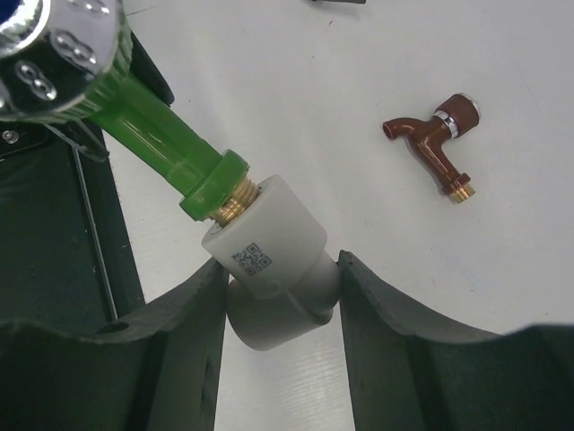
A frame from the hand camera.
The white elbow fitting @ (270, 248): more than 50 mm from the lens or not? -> yes
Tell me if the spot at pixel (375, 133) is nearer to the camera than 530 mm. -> yes
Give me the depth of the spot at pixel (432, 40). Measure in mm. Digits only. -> 379
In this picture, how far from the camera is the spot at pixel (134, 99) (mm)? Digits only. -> 105
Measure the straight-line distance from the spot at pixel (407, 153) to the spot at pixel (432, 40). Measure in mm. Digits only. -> 135
